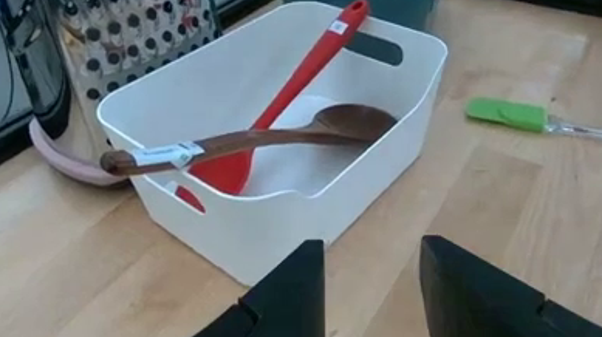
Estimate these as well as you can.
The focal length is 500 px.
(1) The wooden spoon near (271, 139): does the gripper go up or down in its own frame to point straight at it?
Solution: down
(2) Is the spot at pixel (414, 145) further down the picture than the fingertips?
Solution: no
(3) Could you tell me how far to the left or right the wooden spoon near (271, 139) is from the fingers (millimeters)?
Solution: 41 millimeters to the left
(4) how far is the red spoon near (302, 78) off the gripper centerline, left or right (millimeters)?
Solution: 24 millimeters to the left
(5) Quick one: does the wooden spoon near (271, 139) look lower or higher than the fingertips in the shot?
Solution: higher
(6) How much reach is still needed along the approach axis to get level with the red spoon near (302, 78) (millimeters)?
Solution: approximately 250 millimeters
